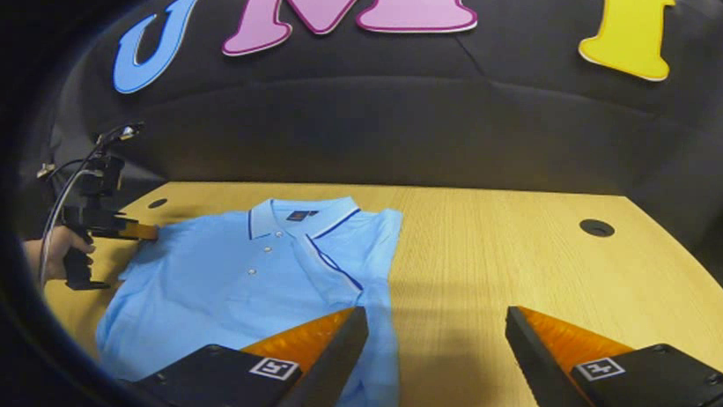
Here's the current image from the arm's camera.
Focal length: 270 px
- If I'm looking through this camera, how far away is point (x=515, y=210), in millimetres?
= 376
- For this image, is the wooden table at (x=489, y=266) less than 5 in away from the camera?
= no
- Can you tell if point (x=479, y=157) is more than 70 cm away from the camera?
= no
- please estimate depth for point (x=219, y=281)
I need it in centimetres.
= 28.0
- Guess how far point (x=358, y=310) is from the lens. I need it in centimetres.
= 14.5
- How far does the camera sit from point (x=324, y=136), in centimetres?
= 46.8
